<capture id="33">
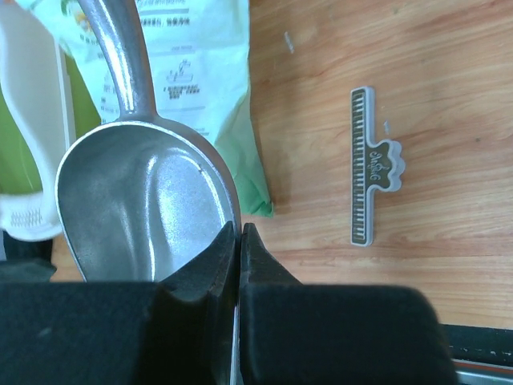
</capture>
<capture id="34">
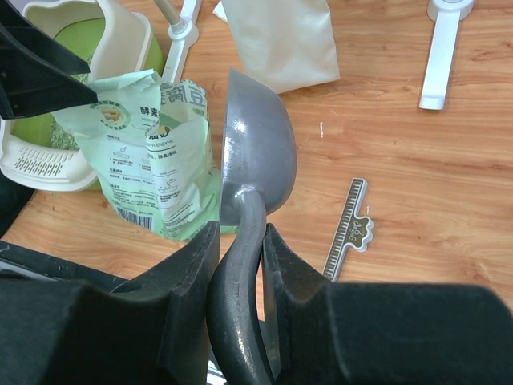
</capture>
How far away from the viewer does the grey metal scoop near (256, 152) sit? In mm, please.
150 millimetres.
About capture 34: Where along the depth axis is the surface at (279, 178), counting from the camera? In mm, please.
157 millimetres.
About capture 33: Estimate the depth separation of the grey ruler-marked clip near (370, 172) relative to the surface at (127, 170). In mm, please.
138 millimetres.
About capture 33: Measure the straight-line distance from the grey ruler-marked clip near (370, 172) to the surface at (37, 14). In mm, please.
388 millimetres.
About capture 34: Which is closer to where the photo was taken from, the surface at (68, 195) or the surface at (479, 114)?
The surface at (479, 114).
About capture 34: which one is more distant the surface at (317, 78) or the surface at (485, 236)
The surface at (317, 78).
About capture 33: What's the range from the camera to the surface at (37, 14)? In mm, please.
337 millimetres.
